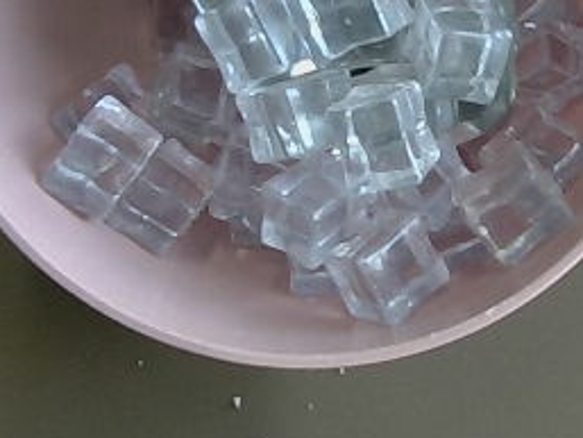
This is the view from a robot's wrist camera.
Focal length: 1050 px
Question: Range to point column 57, row 396? No need to be exact. Use a full sentence.
Answer: Point column 57, row 396 is at a depth of 38 cm.

Question: From this vantage point, how far off is point column 423, row 205? No need to be exact. Use a full sentence.
Answer: By my estimate, point column 423, row 205 is 28 cm from the camera.

Question: Compute the depth of point column 205, row 239 in camera coordinates. No need to be exact. Use a full sentence.
Answer: The scene depth at point column 205, row 239 is 32 cm.

Question: What's the distance to point column 255, row 289 from the camera position? No need to be exact. Use a full sentence.
Answer: The range from the camera to point column 255, row 289 is 31 cm.

Question: If you stretched a string from point column 141, row 262 straight to point column 375, row 302, how long would it be? No need to be exact. Use a full sentence.
Answer: The distance from point column 141, row 262 to point column 375, row 302 is 7 cm.

Question: Give the 3D distance separating point column 368, row 55 and point column 255, row 289. No need to be exact. Use a full sentence.
Answer: The real-world distance between point column 368, row 55 and point column 255, row 289 is approximately 8 cm.

Question: How far away from the viewer does point column 141, row 262 sit? No need to be exact. Use a full sentence.
Answer: The depth of point column 141, row 262 is 30 cm.

Question: Depth estimate for point column 375, row 302, please. No need to be exact. Use a full sentence.
Answer: The camera sees point column 375, row 302 at a depth of 28 cm.

